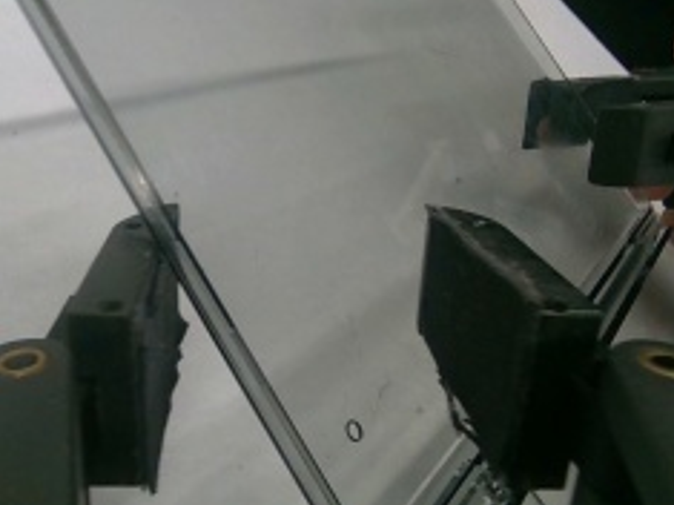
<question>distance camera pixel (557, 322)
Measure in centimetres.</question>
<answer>7.5 centimetres</answer>
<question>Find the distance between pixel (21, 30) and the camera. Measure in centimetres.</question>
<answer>15.0 centimetres</answer>
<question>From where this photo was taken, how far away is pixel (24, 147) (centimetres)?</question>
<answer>13.2 centimetres</answer>
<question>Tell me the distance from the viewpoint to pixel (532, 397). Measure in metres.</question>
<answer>0.077 metres</answer>
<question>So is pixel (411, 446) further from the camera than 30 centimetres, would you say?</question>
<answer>No</answer>
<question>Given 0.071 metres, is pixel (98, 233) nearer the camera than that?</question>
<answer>No</answer>
